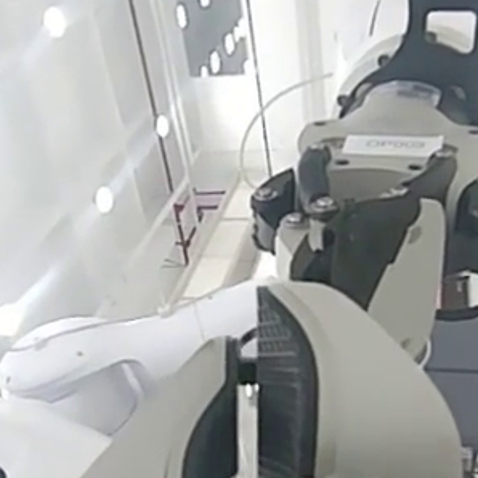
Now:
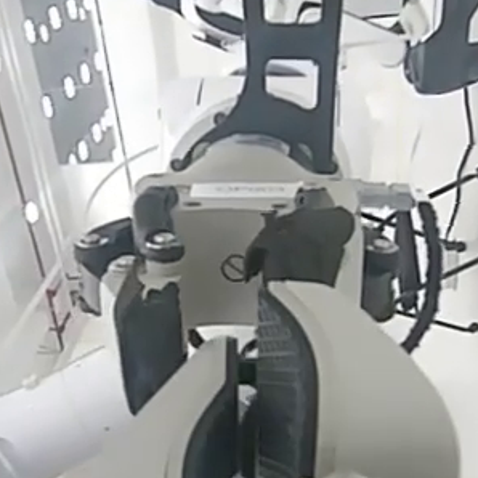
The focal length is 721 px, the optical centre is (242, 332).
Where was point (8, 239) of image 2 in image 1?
[139, 152]
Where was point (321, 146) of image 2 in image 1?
[474, 88]
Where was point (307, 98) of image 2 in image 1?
[464, 42]
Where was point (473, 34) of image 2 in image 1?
out of view
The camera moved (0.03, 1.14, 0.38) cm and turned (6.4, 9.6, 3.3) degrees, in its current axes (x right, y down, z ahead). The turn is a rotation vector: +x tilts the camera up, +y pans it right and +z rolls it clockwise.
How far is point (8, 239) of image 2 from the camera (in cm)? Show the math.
Same point in image 1: (139, 152)
Lens distortion: small
Without the rotation = (139, 152) rotated by (-6.4, -9.6, -3.3) degrees = (7, 240)
Parallax in x = 7 - 8 = -1 px, too small to triangulate
Estimated depth: about 709.8 cm
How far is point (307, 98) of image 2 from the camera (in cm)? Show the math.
Same point in image 1: (464, 42)
Lens distortion: small
Without the rotation = (464, 42) rotated by (-6.4, -9.6, -3.3) degrees = (318, 132)
Parallax in y = 132 - 98 = 34 px
Pixels from centre = 132 - 332 = -200 px
Depth = (focal length * move down - pixels from centre * move ahead) / parallax = (721 * 1.14 - (-200) * 0.38) / 34 = (821.94 - (-76)) / 34 = 897.94 / 34 = 26.4 cm
